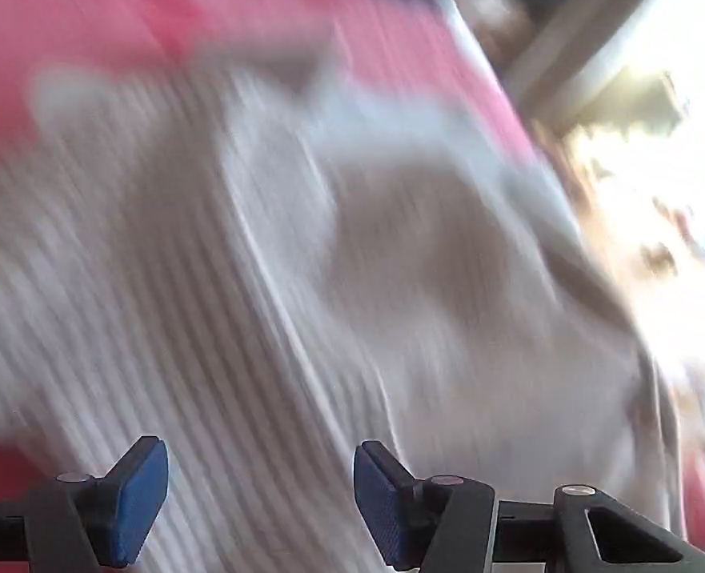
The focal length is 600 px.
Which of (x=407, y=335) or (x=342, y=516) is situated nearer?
(x=342, y=516)

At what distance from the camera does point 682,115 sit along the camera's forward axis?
5.948 feet

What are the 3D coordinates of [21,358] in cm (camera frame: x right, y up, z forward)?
(-14.1, -3.0, 22.9)

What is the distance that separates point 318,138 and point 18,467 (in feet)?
1.032

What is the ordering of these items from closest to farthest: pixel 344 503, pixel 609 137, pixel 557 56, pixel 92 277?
pixel 92 277 < pixel 344 503 < pixel 557 56 < pixel 609 137

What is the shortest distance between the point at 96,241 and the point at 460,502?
0.776ft

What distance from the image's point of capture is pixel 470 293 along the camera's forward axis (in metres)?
0.450

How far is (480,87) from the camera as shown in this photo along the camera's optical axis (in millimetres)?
719

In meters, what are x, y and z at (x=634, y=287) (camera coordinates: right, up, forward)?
(0.971, 0.005, 1.901)

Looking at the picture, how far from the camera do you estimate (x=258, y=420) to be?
0.290 meters

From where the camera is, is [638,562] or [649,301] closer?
[638,562]

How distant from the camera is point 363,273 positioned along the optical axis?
40.7 centimetres

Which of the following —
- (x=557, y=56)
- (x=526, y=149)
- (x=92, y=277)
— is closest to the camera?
(x=92, y=277)

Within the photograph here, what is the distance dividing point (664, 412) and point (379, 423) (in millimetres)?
301

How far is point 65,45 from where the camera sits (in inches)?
15.28

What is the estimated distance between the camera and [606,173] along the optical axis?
2173mm

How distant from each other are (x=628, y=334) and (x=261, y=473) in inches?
13.72

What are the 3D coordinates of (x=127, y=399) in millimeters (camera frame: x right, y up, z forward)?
(-100, -51, 254)

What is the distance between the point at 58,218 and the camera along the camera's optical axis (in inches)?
10.64

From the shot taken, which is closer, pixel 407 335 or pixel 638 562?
pixel 638 562

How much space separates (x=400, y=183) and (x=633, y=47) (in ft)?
5.298

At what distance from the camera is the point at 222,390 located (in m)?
0.283

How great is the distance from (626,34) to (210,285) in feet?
5.547
